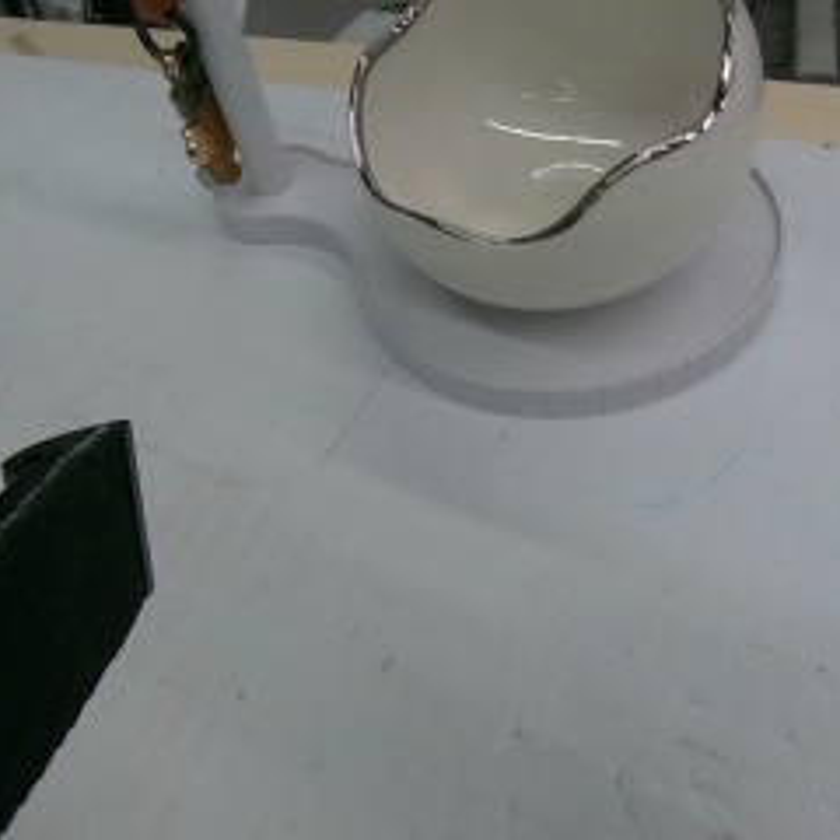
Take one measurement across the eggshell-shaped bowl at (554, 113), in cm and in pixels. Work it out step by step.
Actual span ≈ 12.6 cm
Edges: (355, 155), (750, 155)
Apparent span = 750 - 355 = 395 px
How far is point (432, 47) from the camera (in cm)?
27.9
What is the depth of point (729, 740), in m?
0.20
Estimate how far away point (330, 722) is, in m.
0.22
